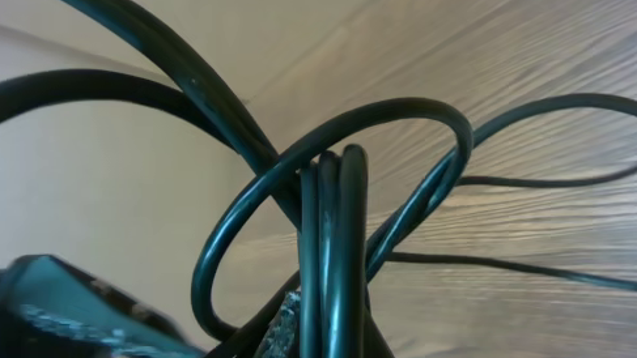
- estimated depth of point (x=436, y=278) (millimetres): 502
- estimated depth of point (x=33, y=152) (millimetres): 912
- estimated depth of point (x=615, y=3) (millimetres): 369
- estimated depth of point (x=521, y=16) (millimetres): 453
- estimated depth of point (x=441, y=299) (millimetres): 490
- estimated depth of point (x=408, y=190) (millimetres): 563
